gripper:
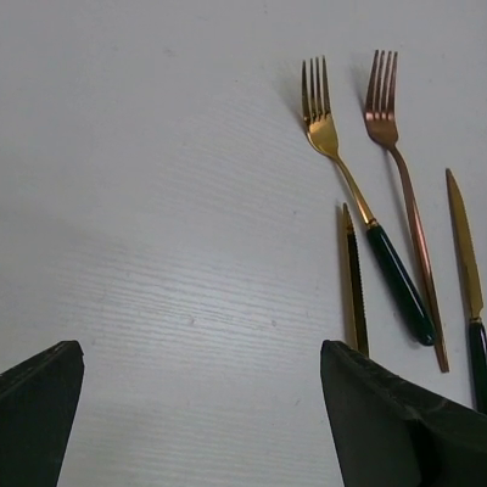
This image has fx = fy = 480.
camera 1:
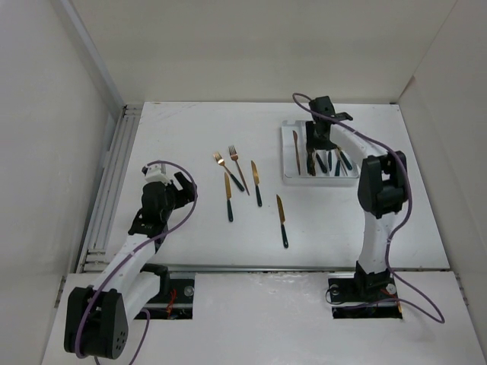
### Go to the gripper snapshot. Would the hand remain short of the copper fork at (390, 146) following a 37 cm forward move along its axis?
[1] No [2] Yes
1

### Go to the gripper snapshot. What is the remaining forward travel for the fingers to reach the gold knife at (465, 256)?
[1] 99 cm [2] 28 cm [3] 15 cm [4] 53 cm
3

